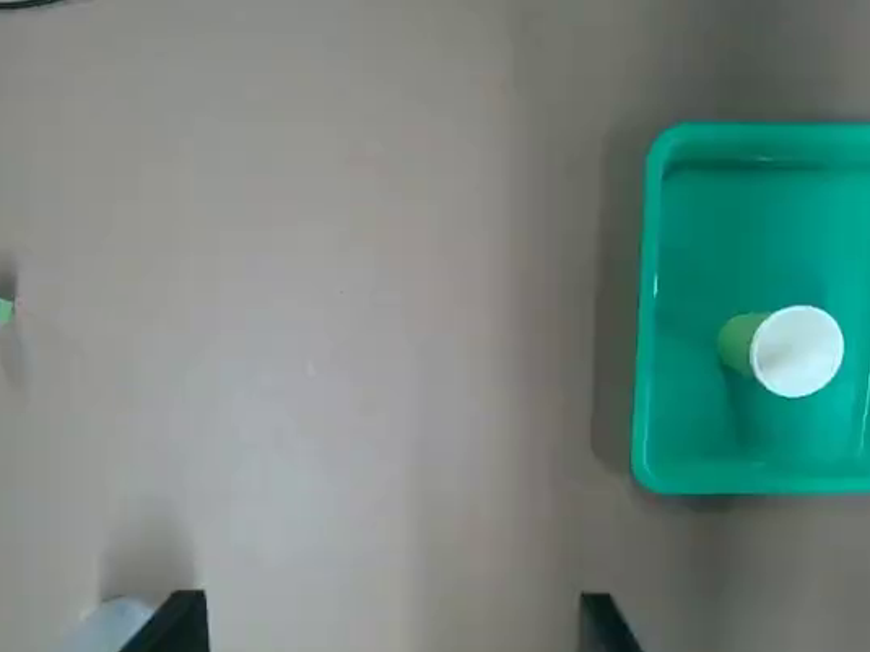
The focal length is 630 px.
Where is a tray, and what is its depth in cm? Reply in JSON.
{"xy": [687, 456], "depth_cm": 61.8}
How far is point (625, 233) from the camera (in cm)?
58.3
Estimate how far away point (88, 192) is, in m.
0.573
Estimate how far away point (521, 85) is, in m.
0.561
